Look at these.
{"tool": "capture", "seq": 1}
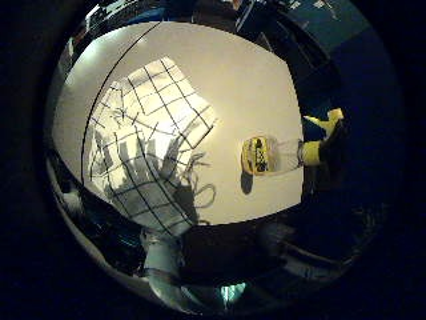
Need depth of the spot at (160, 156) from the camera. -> 16.9 cm
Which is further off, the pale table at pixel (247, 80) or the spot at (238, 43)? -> the spot at (238, 43)
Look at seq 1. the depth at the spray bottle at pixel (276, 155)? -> 16.1 cm
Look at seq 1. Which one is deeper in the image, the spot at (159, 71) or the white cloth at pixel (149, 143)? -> the spot at (159, 71)
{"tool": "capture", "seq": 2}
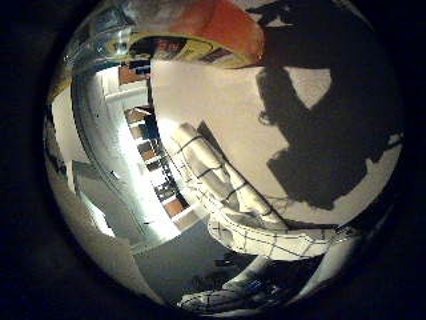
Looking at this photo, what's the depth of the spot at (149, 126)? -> 135.9 cm
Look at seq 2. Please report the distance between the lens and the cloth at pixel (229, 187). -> 15.3 cm
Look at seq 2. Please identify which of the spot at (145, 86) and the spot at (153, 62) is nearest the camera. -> the spot at (153, 62)
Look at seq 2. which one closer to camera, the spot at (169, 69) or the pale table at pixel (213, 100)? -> the pale table at pixel (213, 100)
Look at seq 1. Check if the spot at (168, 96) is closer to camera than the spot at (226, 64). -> yep
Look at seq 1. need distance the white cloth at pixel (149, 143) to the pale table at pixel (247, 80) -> 36.0 cm
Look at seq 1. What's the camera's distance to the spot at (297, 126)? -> 38.9 cm
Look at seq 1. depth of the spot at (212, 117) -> 22.0 cm
